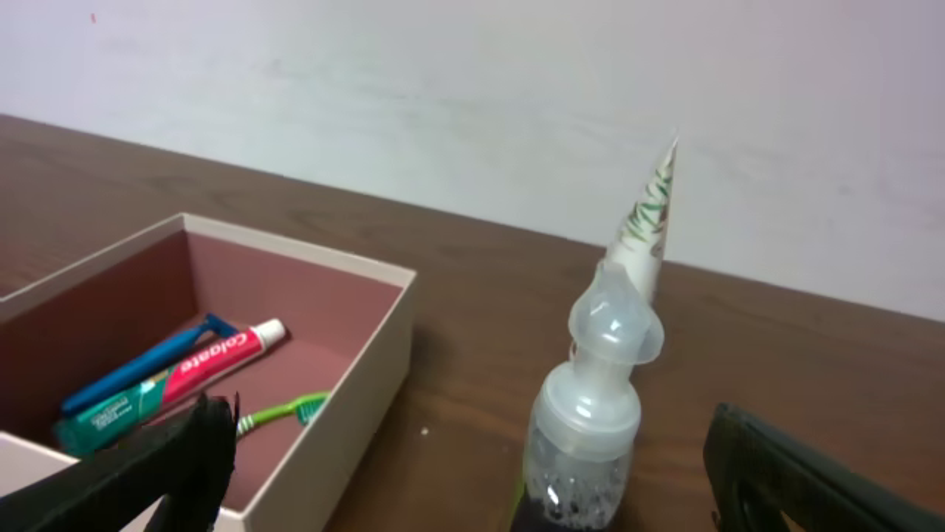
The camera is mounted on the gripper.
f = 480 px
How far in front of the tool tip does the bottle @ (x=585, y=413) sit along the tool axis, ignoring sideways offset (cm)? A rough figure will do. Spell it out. Seven centimetres.
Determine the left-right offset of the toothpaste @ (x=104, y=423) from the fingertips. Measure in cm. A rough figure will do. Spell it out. Twenty-two centimetres to the left.
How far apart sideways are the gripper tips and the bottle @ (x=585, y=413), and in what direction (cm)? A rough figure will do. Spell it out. Four centimetres to the right.
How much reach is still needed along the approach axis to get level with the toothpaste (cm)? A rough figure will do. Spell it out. Fourteen centimetres.
